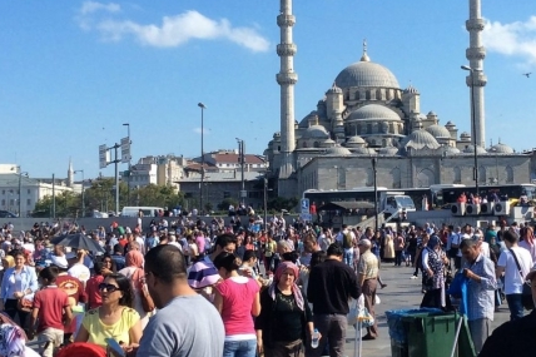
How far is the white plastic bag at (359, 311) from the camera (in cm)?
846.9
